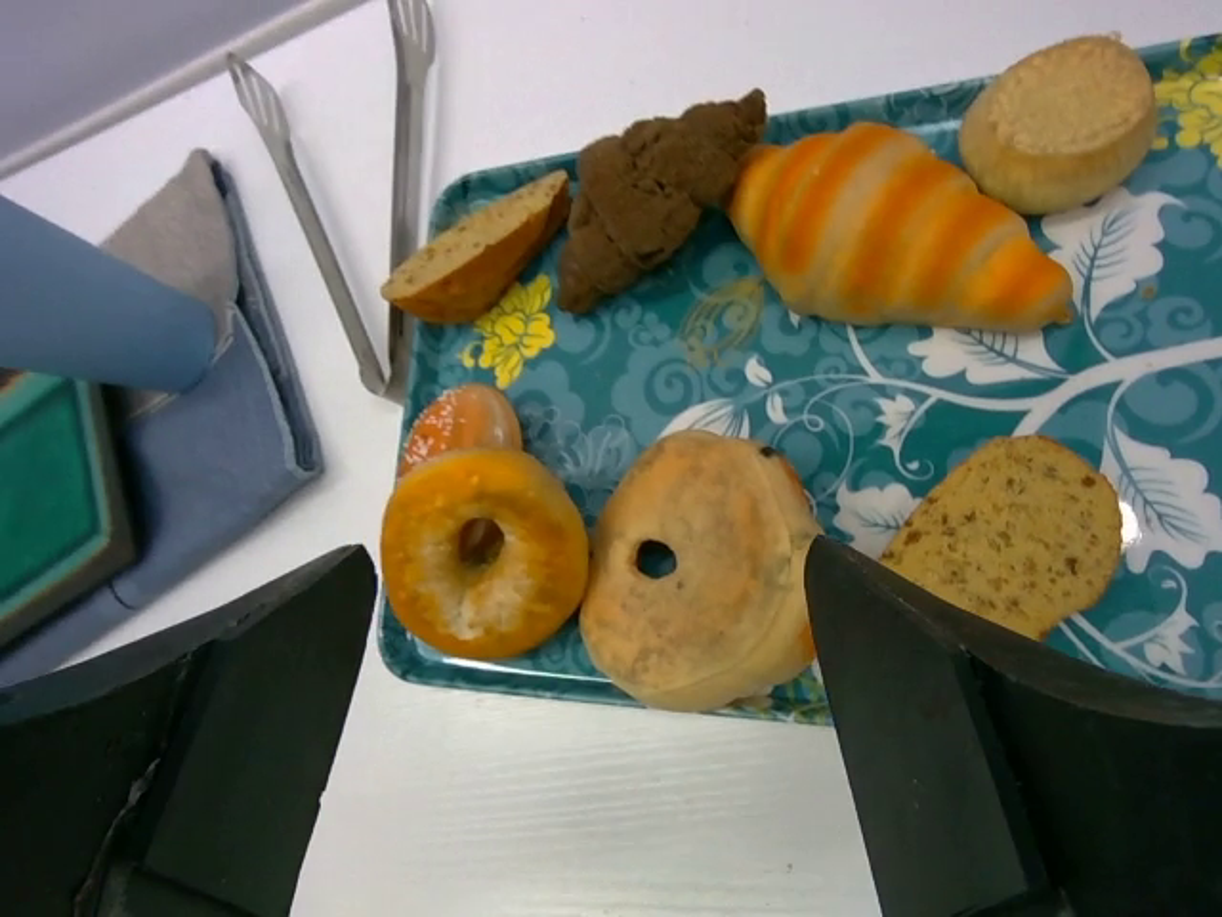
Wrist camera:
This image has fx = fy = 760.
Query: If the bagel at 711,631 is struck on the side facing toward the orange donut at 482,600, which way does it get knocked from the camera's view, left or right? Return JSON.
Result: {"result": "right"}
Query: Suppose a bug flipped the camera feed horizontally. Would the bagel at 711,631 then show up to the left or right of the orange donut at 482,600? Return JSON.
Result: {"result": "left"}
